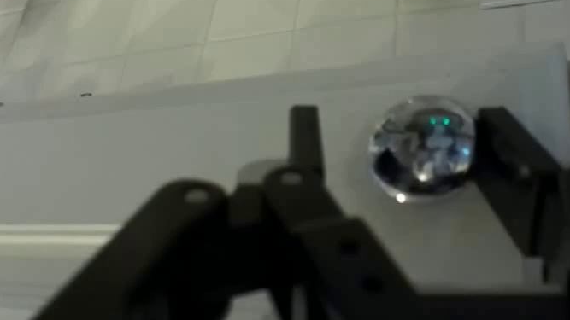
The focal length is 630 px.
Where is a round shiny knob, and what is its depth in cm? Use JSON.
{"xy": [425, 136], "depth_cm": 17.5}
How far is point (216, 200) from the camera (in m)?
0.118
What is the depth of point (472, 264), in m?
0.160
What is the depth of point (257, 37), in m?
0.694
